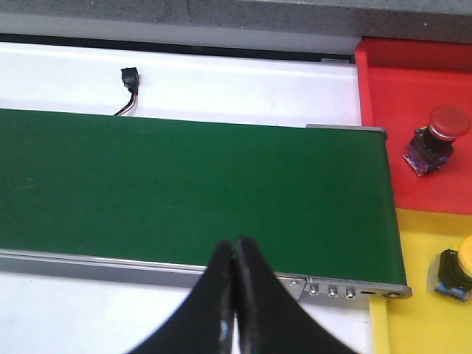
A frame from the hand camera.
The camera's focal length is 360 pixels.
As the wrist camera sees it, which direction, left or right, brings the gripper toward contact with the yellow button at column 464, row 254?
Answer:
right
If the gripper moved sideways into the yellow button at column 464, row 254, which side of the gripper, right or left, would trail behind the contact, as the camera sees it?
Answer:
left
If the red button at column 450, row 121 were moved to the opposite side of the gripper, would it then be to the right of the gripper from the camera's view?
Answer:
no
